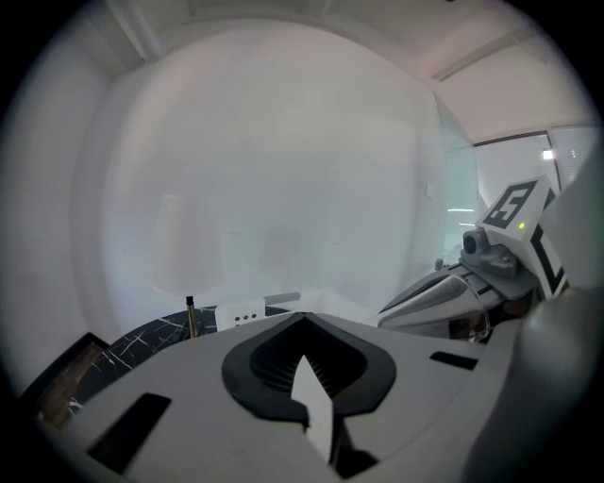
What's the depth to the point at x=321, y=203? Answer in cm. Reply in plain English.
Roughly 57.1 cm.

hey which is further back, the point at x=221, y=178 or the point at x=209, y=286
Reply in plain English.
The point at x=221, y=178, I'd say.

Please tell me whether the point at x=275, y=206 or the point at x=207, y=254 is farther from the camera. Reply in plain English.
That's the point at x=275, y=206.

Between the point at x=257, y=175 and the point at x=378, y=198, which is nearer the lens? Reply in plain English.
The point at x=257, y=175 is in front.

How far apart are the point at x=207, y=254 and the point at x=257, y=175 in real space, point to point? Answer in cm. Reply in plain English.
Just about 37.3 cm.

need distance the point at x=221, y=178 to the point at x=378, y=198
Answer in cm. Reply in plain English.
About 70.0 cm apart.

